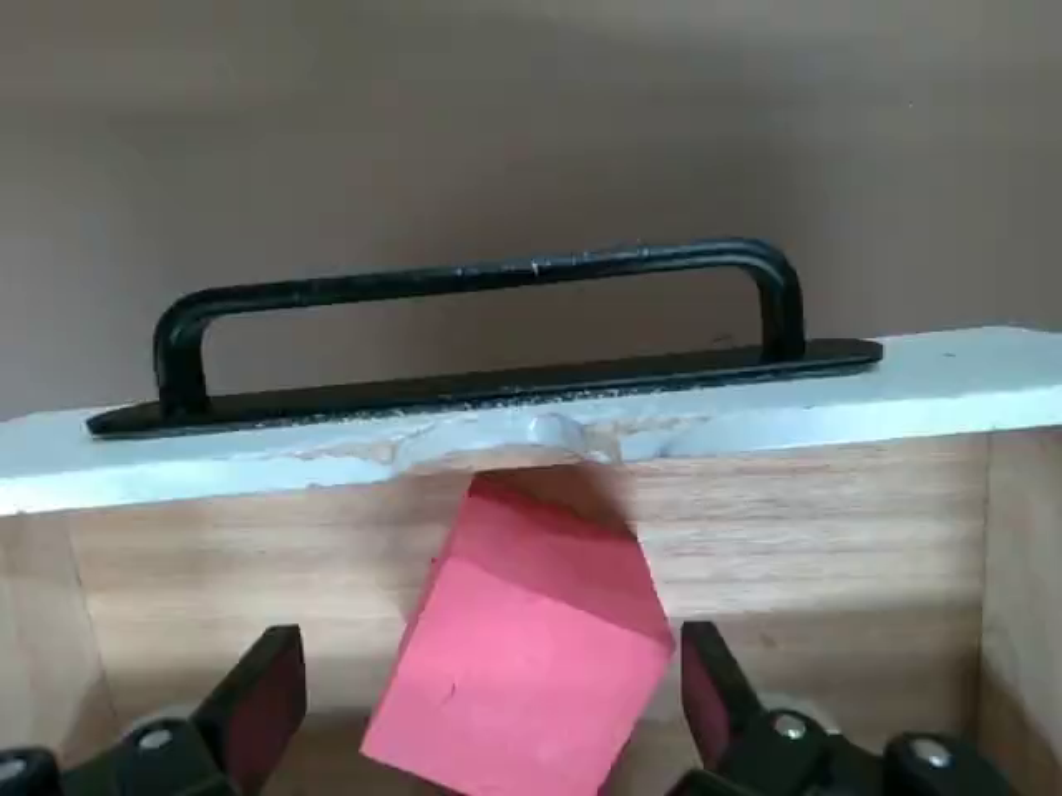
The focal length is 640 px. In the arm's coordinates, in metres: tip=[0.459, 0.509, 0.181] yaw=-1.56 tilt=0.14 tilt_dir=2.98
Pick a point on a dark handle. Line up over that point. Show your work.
Dark handle: at (183, 324)
Spot straight below the gripper: (498, 625)
Offset right in the picture ≈ -0.080 m
Offset up in the picture ≈ 0.071 m
Picture right, in the arm's axes = (cos(yaw), sin(yaw)) = (cos(-1.56), sin(-1.56)) = (0.011, -1.000)
Picture up, in the arm's axes = (-sin(yaw), cos(yaw)) = (1.000, 0.011)
Move = offset right · picture right + offset up · picture up = -0.080 · (0.011, -1.000) + 0.071 · (1.000, 0.011) = (0.070, 0.081) m
New position = tip + move = (0.459, 0.509) + (0.070, 0.081) = (0.529, 0.590) m
Distance to move = √(0.070² + 0.081²) = 0.107 m
Lined up already (within 0.02 m)? 0.107 ≥ 0.02, so no
